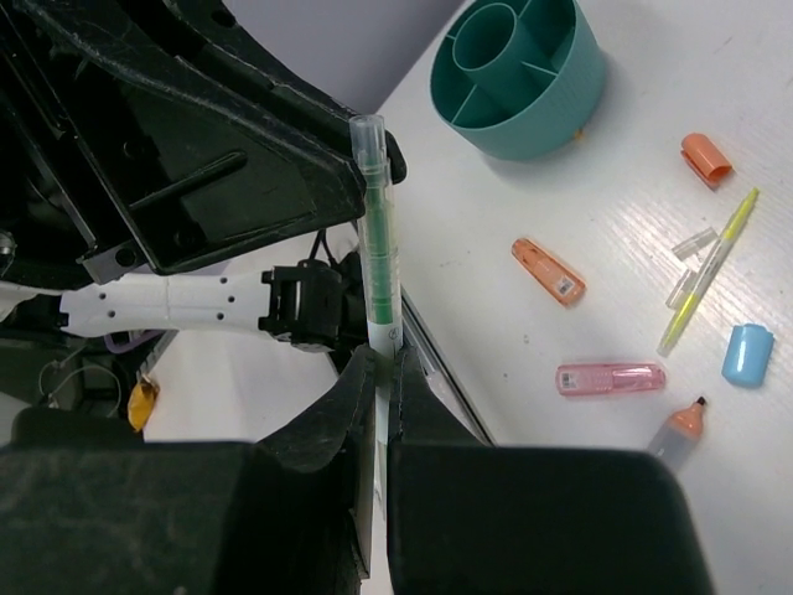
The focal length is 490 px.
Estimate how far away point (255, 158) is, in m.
0.127
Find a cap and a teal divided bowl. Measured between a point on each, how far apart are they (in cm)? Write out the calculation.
Cap: at (750, 347), depth ≈ 33.9 cm
Teal divided bowl: at (518, 68), depth ≈ 41.7 cm
Gap in the image plane ≈ 27.4 cm
Depth gap = 41.7 - 33.9 = 7.8 cm
Straight-line distance = sqrt(gap in the image plane^2 + depth gap^2) = sqrt(27.4^2 + 7.8^2) = 28.5 cm
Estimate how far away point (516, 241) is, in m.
0.485
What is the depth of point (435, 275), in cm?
54.8
